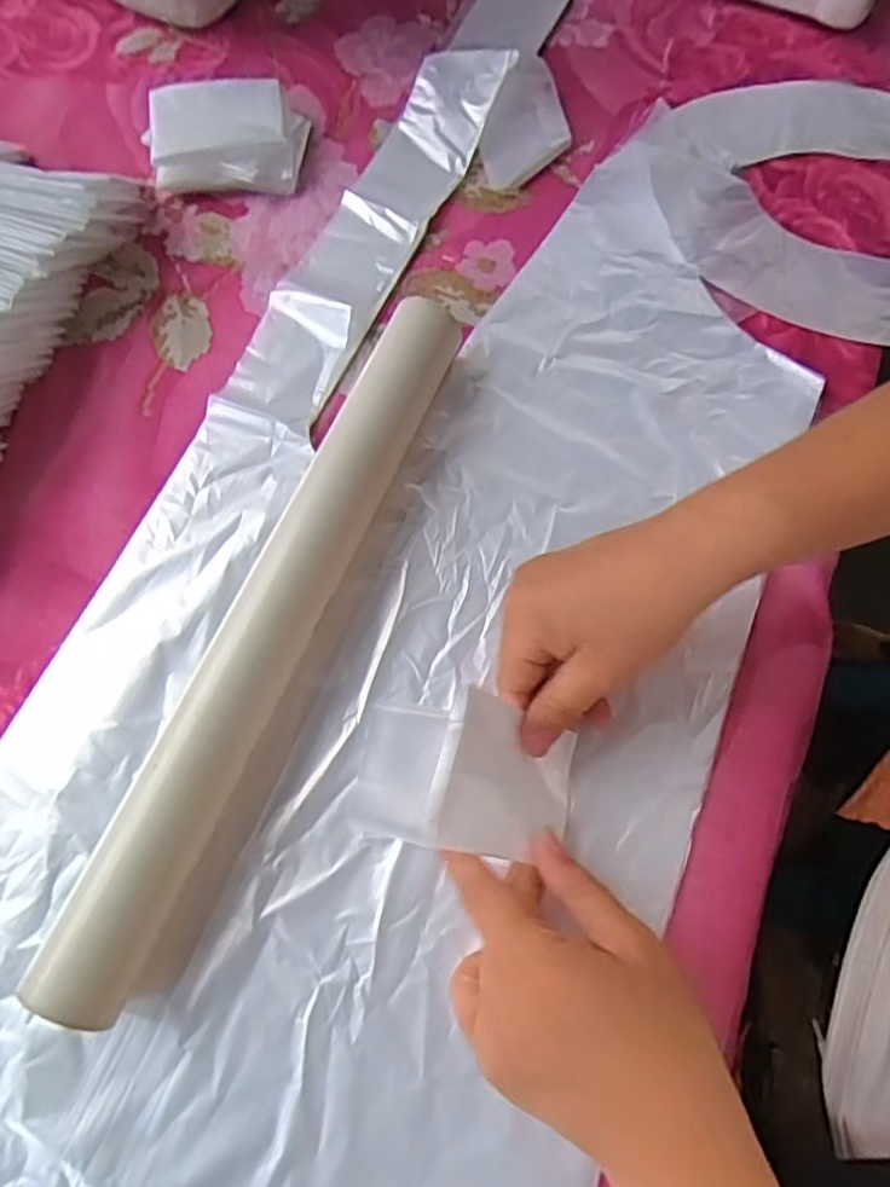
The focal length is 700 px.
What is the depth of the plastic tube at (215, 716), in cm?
32.0
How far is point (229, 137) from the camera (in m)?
0.420
